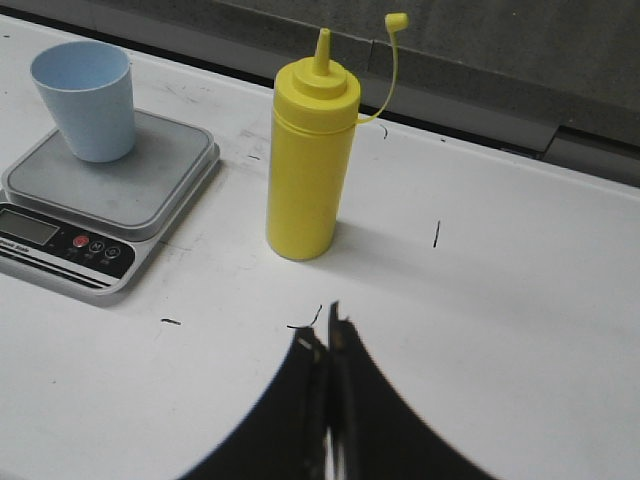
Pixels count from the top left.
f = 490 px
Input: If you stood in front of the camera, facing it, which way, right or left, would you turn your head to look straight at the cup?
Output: Right.
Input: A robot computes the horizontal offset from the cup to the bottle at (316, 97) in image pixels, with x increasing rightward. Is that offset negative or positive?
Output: Positive.
